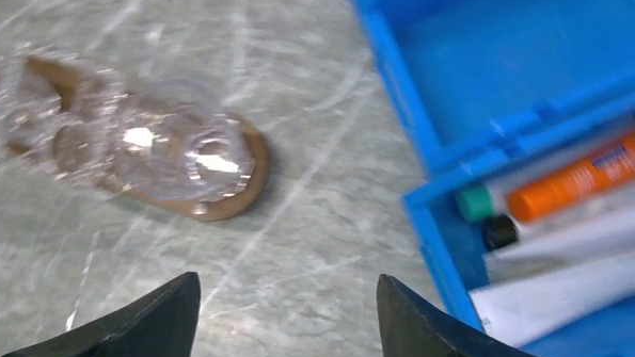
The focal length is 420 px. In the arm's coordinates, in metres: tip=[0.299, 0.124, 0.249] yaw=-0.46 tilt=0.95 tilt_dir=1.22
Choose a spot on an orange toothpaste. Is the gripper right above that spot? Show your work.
Orange toothpaste: at (605, 169)
Where the gripper would land: (338, 268)
Error right in the image ≈ 0.205 m
Error up in the image ≈ 0.076 m
Image right, in the arm's axes = (cos(yaw), sin(yaw)) = (cos(-0.46), sin(-0.46)) = (0.896, -0.444)
Image up, in the arm's axes = (-sin(yaw), cos(yaw)) = (0.444, 0.896)
Move = error right * image right + error up * image up = 0.205 * (0.896, -0.444) + 0.076 * (0.444, 0.896) = (0.217, -0.023) m
New position = tip + move = (0.299, 0.124) + (0.217, -0.023) = (0.516, 0.101) m
Length of the move = sqrt(0.217^2 + (-0.023)^2) = 0.218 m
Lined up (within 0.02 m)? 0.218 >= 0.02, so no
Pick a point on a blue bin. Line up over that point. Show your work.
Blue bin: at (503, 71)
Where the gripper would land: (338, 268)
Error right in the image ≈ 0.146 m
Error up in the image ≈ 0.173 m
Image right, in the arm's axes = (cos(yaw), sin(yaw)) = (cos(-0.46), sin(-0.46)) = (0.896, -0.444)
Image up, in the arm's axes = (-sin(yaw), cos(yaw)) = (0.444, 0.896)
Move = error right * image right + error up * image up = 0.146 * (0.896, -0.444) + 0.173 * (0.444, 0.896) = (0.208, 0.090) m
New position = tip + move = (0.299, 0.124) + (0.208, 0.090) = (0.507, 0.214) m
Length of the move = sqrt(0.208^2 + 0.090^2) = 0.227 m
Lined up already (within 0.02 m)? 0.227 >= 0.02, so no
